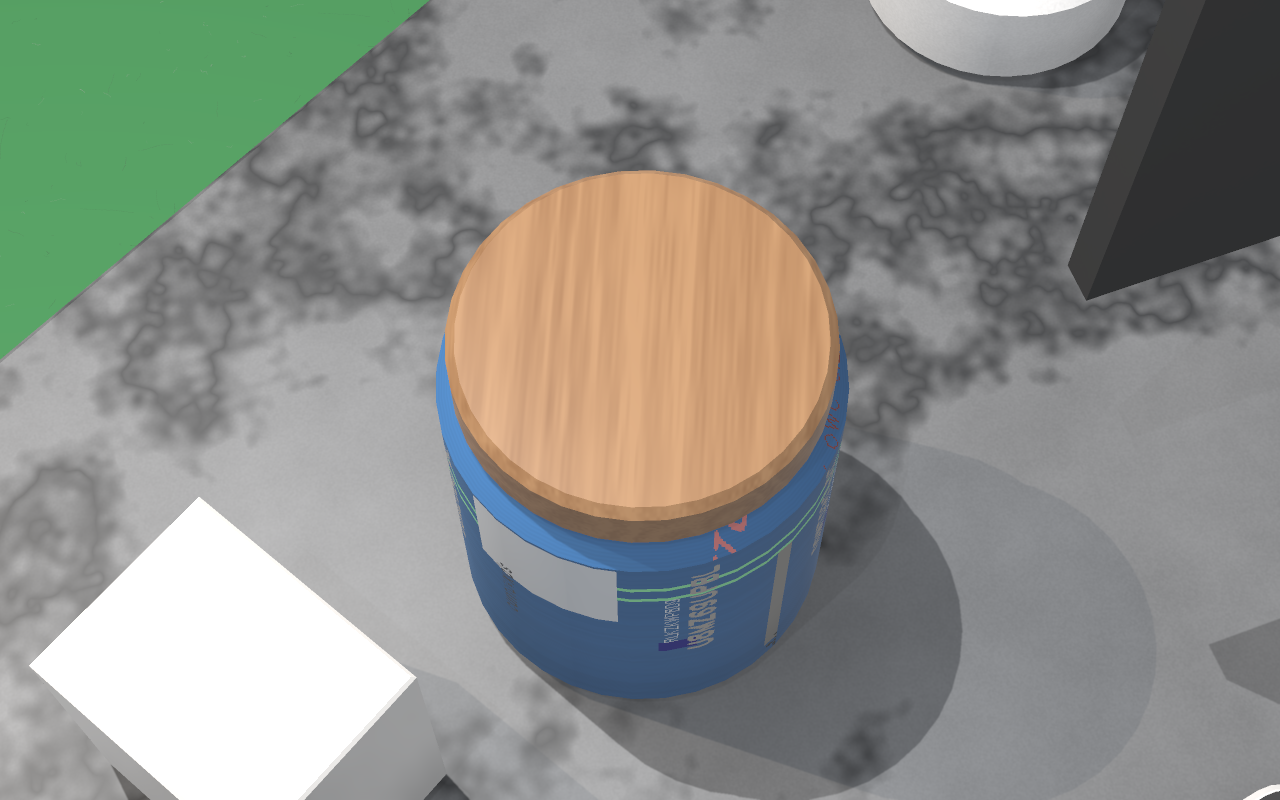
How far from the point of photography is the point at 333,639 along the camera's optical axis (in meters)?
0.421

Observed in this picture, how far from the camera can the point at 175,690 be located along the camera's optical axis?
1.368ft

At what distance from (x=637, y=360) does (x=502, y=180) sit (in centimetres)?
15.7

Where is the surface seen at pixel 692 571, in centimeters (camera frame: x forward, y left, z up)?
(41.4, -1.0, -3.4)

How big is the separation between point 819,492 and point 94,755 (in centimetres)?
18.6

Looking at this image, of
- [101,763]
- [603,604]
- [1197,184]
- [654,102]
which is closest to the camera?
[1197,184]

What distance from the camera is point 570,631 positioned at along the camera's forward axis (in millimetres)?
451

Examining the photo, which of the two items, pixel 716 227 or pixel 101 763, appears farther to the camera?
pixel 101 763

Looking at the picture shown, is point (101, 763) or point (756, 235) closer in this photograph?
point (756, 235)

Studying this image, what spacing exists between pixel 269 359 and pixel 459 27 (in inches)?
4.42

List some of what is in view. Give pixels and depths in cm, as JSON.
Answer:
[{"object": "jar", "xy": [642, 429], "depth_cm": 40.2}]

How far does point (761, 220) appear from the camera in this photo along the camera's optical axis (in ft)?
1.387

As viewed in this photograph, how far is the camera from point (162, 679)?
0.418m

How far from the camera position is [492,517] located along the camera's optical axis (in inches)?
16.46

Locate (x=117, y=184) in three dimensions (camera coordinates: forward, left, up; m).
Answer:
(1.301, 0.327, 0.135)

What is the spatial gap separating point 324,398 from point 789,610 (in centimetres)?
13.2

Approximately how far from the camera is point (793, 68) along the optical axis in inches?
22.40

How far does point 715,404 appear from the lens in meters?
0.405
